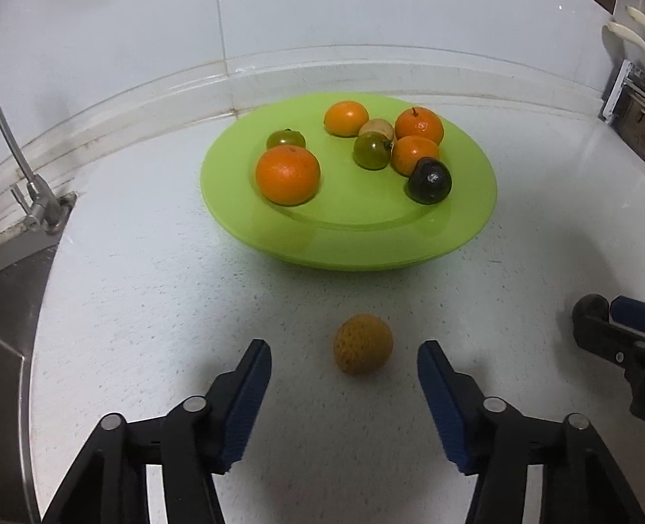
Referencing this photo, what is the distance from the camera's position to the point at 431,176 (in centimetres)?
17.8

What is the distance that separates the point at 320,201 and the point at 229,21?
22.6 centimetres

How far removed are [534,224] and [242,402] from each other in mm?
229

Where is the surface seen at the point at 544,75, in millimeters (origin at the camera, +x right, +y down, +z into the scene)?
(355, -312, 329)

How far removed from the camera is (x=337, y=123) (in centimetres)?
23.3

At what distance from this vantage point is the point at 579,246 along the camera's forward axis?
180 millimetres

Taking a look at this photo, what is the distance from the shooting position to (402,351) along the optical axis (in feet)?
0.463

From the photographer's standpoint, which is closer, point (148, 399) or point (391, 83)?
point (148, 399)

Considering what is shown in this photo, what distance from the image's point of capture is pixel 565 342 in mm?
135

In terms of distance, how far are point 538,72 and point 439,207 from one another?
1.325 feet

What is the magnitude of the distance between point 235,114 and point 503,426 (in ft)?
1.131

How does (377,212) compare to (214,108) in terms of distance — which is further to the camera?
(214,108)

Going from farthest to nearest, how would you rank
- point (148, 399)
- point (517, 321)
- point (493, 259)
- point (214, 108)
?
point (214, 108)
point (493, 259)
point (517, 321)
point (148, 399)

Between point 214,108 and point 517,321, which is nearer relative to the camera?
point 517,321

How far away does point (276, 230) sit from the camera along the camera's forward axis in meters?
0.169

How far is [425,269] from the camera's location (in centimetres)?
17.0

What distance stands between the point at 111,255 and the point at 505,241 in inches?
11.05

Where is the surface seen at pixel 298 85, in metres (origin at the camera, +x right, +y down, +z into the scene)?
(-0.029, -0.193, 0.294)

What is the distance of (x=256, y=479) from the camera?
4.16 inches

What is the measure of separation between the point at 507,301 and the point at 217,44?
344 millimetres

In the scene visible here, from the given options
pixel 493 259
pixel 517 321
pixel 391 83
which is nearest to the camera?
pixel 517 321

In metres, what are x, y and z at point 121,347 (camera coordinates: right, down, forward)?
(-0.117, 0.048, 0.143)

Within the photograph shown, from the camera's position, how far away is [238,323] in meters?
0.152
